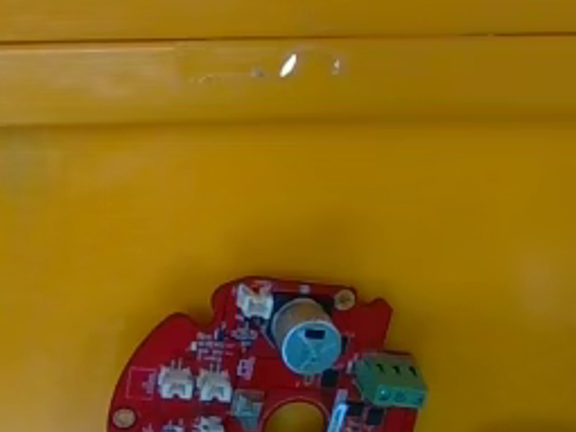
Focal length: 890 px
Find the true width of the green connector block near (x=382, y=381). Reply in plain English.
Around 1.8cm, I'd say.
